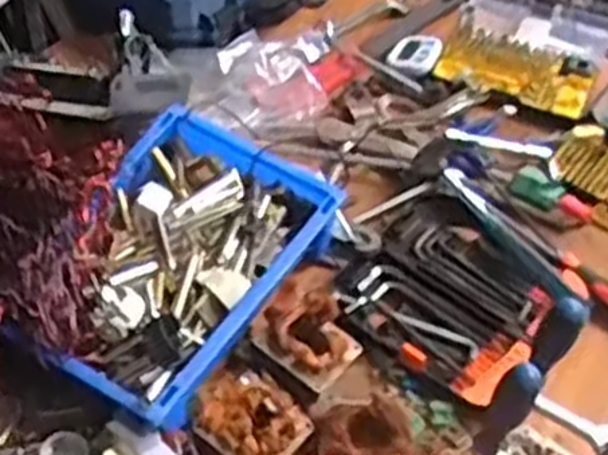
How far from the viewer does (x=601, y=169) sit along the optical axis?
114.4 cm

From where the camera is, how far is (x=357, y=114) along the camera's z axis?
115.7 cm

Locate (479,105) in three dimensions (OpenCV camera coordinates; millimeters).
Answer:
(217, -151, 1207)

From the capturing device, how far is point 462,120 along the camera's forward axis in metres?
1.18

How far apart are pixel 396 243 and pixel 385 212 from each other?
5.3 centimetres

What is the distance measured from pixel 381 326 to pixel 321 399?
4.41 inches

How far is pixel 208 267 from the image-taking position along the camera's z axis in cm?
92.0

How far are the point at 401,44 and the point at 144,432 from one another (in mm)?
663

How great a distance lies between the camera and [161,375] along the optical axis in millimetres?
838

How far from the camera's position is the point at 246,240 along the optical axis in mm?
948

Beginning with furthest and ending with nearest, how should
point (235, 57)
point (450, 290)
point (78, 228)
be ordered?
point (235, 57)
point (450, 290)
point (78, 228)

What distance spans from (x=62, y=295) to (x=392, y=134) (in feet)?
1.54

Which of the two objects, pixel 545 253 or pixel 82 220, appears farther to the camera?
pixel 545 253

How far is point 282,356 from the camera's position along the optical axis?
903 mm

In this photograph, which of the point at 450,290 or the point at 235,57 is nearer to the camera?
the point at 450,290

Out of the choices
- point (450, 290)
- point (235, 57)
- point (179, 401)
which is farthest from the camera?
point (235, 57)

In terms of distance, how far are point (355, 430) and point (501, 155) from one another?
45.8 centimetres

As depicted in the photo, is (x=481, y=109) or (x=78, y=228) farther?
(x=481, y=109)

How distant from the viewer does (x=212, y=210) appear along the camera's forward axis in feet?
3.17

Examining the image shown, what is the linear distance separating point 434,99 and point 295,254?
1.186ft

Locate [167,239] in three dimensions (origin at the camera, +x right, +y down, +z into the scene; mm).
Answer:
(-132, 12, 933)

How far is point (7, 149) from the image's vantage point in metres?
0.85

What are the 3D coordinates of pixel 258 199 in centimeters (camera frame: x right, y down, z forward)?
(-4.6, -2.8, 97.7)
